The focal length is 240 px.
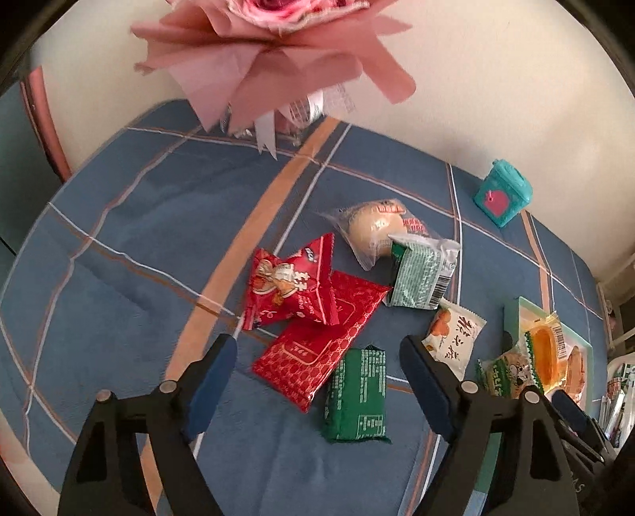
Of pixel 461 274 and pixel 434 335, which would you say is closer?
pixel 434 335

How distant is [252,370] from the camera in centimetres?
17.9

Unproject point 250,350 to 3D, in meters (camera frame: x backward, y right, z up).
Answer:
(-0.188, -0.054, -0.064)

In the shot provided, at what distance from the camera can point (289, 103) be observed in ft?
0.601

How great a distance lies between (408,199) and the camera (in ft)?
0.989

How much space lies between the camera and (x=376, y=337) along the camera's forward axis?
20.9cm

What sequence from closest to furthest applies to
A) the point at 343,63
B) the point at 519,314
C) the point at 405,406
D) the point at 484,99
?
the point at 343,63 → the point at 405,406 → the point at 519,314 → the point at 484,99

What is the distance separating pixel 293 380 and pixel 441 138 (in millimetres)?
450

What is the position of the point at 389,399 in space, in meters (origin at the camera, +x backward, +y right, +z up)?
(-0.183, 0.063, -0.110)

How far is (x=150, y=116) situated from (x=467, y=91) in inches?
24.85

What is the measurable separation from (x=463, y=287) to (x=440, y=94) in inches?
12.78

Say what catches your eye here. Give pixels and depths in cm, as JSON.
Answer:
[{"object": "dark green packet", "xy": [356, 395], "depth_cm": 15.5}]

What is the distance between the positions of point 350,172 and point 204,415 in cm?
32.1

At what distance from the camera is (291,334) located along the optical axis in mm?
183

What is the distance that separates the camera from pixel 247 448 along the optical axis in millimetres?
148

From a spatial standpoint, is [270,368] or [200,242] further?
[200,242]

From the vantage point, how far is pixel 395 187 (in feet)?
1.014

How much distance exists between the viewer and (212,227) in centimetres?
24.0
